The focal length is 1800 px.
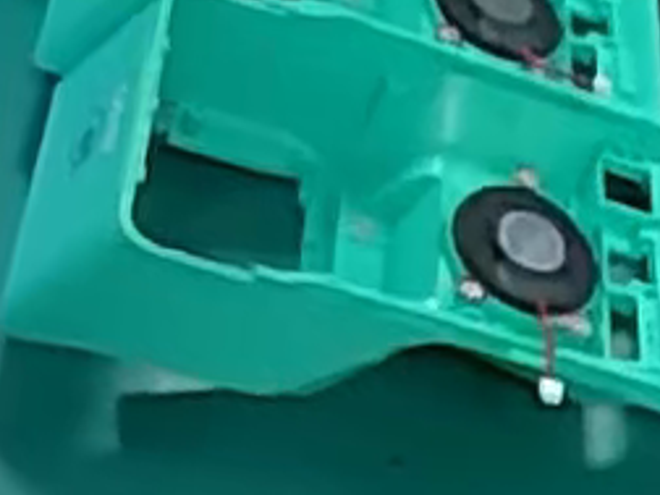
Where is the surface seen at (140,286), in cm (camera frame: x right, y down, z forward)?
(-3.8, 0.8, 36.3)

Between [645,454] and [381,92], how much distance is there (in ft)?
0.335

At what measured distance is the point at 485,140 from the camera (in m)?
0.423

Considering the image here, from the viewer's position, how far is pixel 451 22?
0.450 m

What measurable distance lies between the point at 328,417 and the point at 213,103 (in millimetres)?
80

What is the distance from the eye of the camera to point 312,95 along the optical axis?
1.380 feet

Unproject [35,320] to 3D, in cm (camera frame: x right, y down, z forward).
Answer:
(-6.1, 1.5, 37.6)

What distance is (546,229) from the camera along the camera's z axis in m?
0.404

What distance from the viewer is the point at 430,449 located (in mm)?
394

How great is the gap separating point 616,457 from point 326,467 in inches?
2.52

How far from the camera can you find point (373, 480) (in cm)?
38.9

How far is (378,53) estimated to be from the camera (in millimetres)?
410

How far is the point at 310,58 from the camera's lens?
41.4 cm

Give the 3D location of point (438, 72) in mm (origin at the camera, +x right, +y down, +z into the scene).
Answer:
(25, -40, 412)

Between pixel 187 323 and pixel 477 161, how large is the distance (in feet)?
0.293

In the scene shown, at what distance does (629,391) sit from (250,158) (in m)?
0.114

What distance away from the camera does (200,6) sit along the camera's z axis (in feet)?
1.319
